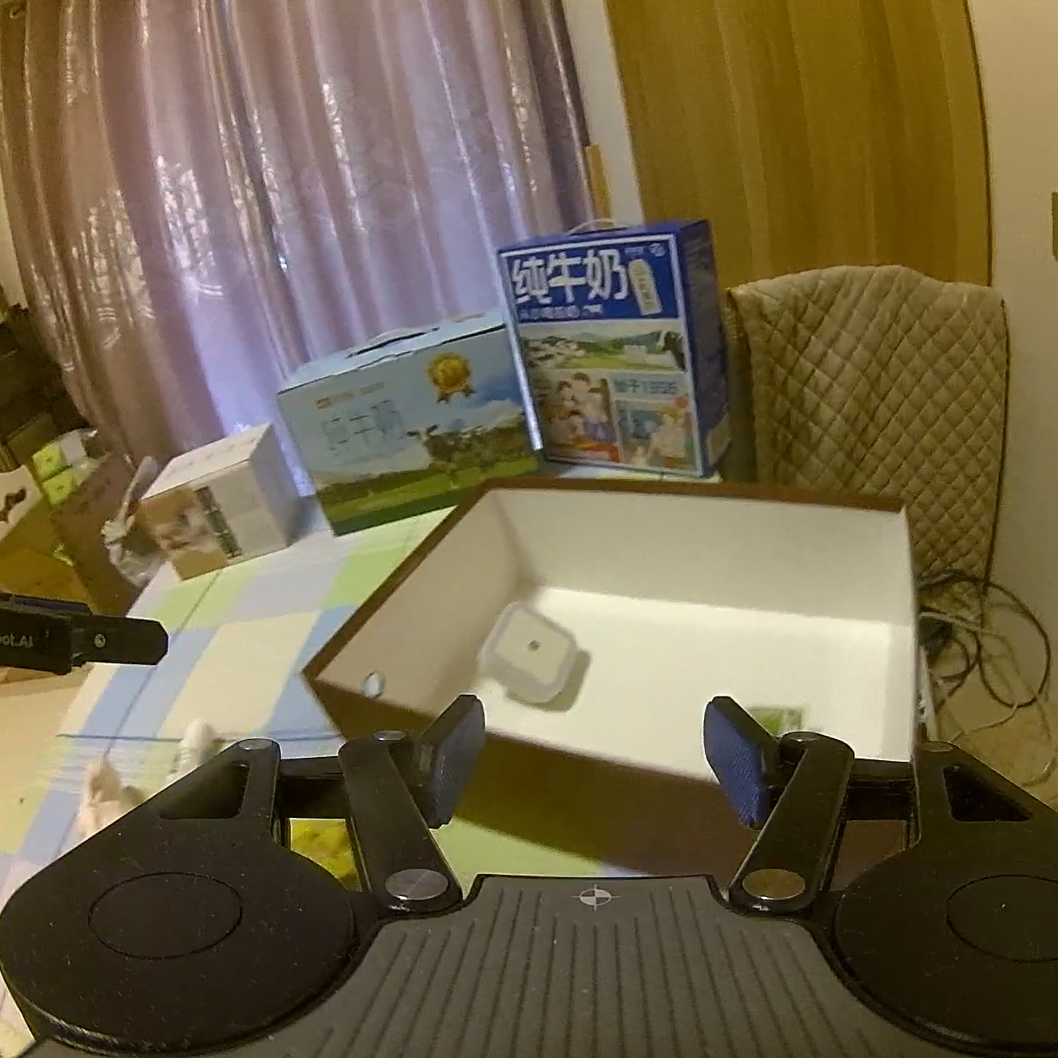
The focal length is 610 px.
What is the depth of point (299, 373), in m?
0.658
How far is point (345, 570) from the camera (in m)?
0.657
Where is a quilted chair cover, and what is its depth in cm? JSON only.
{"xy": [880, 390], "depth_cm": 71.7}
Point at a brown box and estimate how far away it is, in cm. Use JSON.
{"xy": [555, 791], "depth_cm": 29.5}
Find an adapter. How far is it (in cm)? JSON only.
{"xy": [531, 652], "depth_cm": 44.7}
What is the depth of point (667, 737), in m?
0.409
